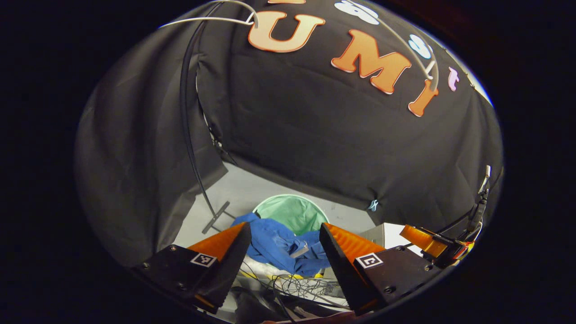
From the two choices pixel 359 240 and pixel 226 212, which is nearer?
pixel 359 240

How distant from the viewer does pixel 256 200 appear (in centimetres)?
106.7

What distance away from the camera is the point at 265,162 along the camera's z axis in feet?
3.529

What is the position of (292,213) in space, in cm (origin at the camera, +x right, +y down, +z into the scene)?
(2.0, 29.4, 71.5)

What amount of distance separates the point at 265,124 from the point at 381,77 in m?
0.696

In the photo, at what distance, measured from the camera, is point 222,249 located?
7.9cm

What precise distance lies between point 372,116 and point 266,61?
0.616 metres

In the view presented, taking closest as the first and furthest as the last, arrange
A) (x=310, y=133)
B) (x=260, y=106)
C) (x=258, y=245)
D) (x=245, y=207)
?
(x=258, y=245) < (x=260, y=106) < (x=310, y=133) < (x=245, y=207)

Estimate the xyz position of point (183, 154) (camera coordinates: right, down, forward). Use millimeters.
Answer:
(-647, -67, 719)

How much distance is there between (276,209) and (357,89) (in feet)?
2.524

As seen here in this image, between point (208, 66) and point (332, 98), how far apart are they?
0.663 m

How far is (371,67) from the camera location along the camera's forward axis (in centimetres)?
41.6

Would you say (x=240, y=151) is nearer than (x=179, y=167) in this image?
No

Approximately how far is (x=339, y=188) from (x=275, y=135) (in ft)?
2.511

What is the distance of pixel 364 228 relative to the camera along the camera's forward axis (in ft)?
3.738

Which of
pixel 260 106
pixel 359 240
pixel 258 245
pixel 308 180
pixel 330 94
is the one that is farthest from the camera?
pixel 308 180

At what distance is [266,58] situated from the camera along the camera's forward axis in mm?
465

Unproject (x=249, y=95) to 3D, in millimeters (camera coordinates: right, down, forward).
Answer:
(-200, -403, 651)

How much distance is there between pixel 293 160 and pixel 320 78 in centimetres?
63.4

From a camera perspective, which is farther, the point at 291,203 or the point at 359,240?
the point at 291,203

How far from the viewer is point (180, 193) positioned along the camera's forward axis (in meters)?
0.797

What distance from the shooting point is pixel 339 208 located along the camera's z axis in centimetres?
125.3

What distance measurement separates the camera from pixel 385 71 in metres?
0.410
